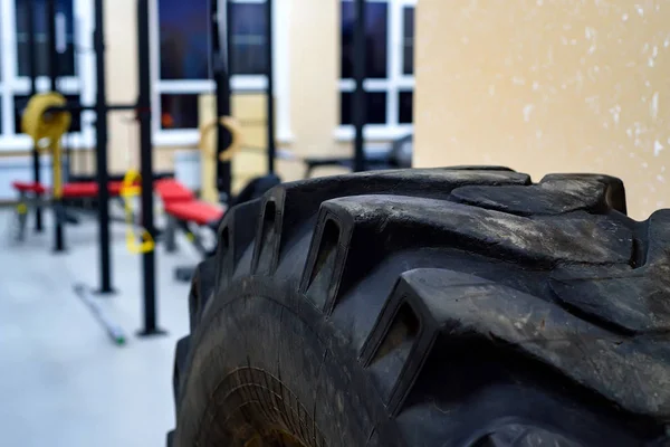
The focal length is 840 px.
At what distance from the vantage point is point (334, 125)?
892 centimetres

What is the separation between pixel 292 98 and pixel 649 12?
8048 mm

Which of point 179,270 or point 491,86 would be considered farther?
point 179,270

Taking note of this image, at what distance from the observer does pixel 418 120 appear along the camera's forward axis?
1.28 metres

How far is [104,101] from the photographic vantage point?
3.89 metres

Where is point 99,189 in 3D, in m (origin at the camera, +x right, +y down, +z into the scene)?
(-1.13, -0.16, 4.08)

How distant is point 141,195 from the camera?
11.5 feet

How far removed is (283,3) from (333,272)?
27.6 feet

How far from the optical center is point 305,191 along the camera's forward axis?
65 centimetres

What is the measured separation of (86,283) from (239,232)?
13.0ft

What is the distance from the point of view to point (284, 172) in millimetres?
8773

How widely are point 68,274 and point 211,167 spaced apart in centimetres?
368

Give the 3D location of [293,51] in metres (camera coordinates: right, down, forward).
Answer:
(-0.43, -1.77, 8.72)

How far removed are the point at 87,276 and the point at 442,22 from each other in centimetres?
387

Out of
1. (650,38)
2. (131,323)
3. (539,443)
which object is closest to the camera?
(539,443)

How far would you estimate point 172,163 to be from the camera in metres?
8.55

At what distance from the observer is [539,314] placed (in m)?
0.43

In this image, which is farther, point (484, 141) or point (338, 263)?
point (484, 141)

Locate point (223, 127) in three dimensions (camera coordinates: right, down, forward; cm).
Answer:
(-54, -46, 409)

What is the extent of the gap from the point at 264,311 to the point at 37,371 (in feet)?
8.39

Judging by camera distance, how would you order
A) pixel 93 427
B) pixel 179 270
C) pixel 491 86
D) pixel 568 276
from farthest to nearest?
pixel 179 270 → pixel 93 427 → pixel 491 86 → pixel 568 276

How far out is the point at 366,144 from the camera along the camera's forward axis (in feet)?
30.3

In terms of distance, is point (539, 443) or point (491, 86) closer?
point (539, 443)
